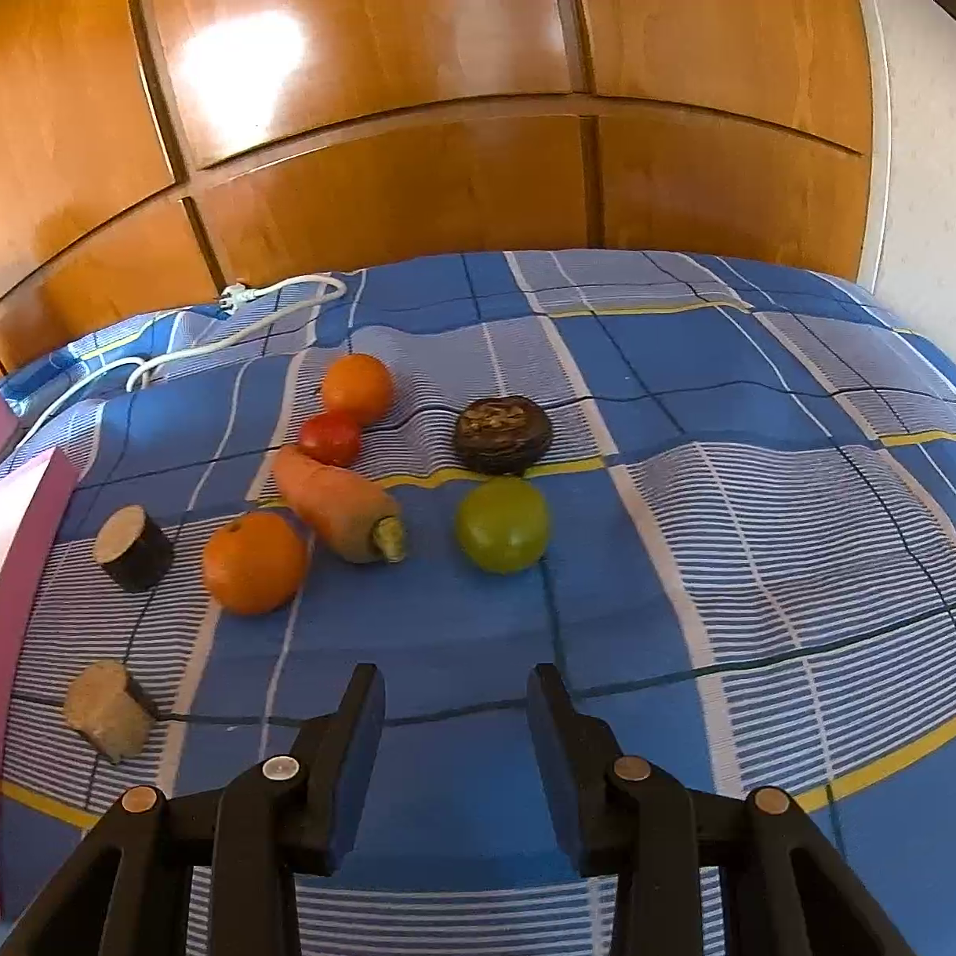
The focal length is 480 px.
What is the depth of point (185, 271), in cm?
39.1
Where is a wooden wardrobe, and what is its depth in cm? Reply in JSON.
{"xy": [387, 158], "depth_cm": 33.5}
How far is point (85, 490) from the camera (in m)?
0.256
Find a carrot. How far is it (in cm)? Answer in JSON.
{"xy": [340, 507], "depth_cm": 17.1}
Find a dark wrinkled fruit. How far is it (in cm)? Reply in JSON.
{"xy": [503, 434], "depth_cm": 19.5}
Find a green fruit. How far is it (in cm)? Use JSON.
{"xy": [503, 524], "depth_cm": 15.7}
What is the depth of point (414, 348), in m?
0.289
